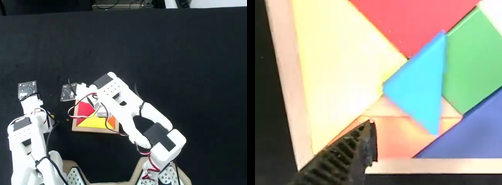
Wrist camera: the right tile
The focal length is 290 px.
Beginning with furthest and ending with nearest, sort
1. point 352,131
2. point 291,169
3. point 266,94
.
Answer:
point 291,169 → point 266,94 → point 352,131

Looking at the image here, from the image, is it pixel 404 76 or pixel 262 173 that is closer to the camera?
pixel 404 76

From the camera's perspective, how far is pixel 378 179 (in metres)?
0.168

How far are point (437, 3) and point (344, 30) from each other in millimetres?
40

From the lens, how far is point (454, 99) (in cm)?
13.4

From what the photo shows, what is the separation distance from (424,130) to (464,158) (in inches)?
1.14

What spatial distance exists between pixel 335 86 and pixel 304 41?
0.024 meters

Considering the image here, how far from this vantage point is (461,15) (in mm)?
117

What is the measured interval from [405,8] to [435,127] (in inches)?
2.17

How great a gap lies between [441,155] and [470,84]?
1.71 inches

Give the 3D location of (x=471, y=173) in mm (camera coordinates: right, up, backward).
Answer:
(53, -46, -165)

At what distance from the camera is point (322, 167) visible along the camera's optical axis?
0.328 feet

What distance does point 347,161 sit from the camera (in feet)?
0.338

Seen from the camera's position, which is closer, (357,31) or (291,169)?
(357,31)

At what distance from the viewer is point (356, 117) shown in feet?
0.465

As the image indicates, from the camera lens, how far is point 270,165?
164mm

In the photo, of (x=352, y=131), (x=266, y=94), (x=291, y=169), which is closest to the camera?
(x=352, y=131)

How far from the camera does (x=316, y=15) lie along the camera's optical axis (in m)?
0.121

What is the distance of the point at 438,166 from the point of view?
15.6 centimetres

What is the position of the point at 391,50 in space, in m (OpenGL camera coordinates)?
(0.005, 0.018, -0.126)

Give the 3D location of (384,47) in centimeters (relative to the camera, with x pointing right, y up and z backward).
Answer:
(0.3, 1.9, -12.6)

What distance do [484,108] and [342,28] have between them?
7.6 centimetres

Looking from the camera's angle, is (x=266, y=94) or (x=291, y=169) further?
(x=291, y=169)
